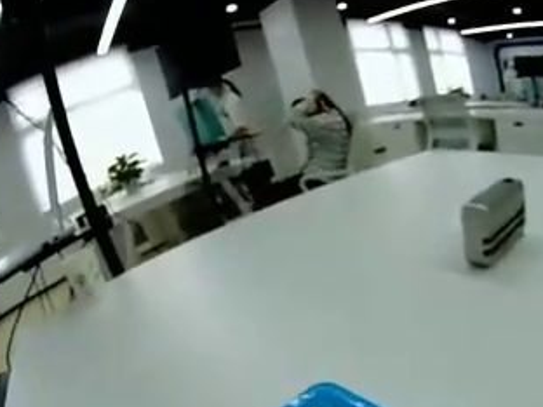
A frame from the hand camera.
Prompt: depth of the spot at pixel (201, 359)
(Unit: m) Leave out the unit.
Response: 0.306

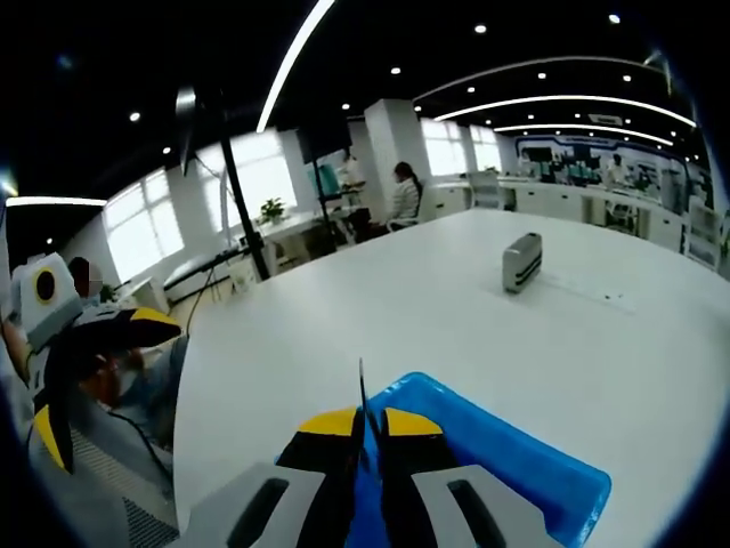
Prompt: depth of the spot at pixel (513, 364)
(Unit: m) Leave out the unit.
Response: 0.207

